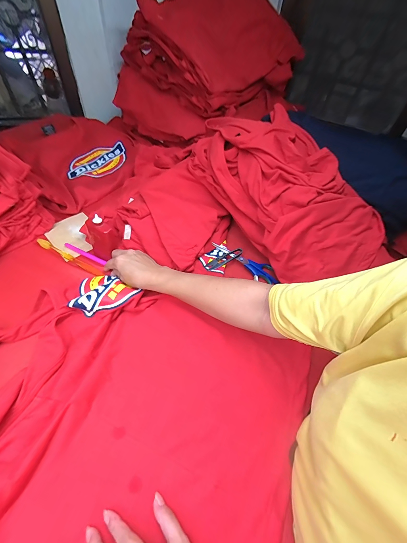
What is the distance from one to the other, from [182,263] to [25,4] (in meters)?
1.213

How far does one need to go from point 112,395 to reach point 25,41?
4.573ft

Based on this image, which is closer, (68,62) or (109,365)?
(109,365)

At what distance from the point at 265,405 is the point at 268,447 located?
0.191ft

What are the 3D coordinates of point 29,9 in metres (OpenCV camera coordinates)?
(-0.653, -0.982, 0.901)

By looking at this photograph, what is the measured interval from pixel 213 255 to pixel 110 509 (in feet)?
1.490

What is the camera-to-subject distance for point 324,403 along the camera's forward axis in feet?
0.877

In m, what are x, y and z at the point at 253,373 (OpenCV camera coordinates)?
(0.091, 0.184, 0.433)

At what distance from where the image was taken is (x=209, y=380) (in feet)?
1.380

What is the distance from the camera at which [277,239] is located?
50.5 cm

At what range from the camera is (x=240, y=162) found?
0.552 meters

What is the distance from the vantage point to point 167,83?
0.746 metres

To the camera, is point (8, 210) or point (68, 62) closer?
point (8, 210)

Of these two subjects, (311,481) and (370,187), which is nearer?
(311,481)

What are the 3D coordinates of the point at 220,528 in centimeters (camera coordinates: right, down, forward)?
(2.1, 32.6, 30.4)

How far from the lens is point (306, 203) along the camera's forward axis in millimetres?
497

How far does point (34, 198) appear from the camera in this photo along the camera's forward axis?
1.705ft

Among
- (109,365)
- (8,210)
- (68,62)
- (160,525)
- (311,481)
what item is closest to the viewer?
(311,481)

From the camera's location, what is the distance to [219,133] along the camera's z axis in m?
0.573

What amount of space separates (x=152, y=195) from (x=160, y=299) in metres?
0.241

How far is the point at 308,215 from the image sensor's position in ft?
1.643

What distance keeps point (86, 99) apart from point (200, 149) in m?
0.698

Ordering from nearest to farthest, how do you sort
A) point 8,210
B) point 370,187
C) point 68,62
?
point 8,210, point 370,187, point 68,62
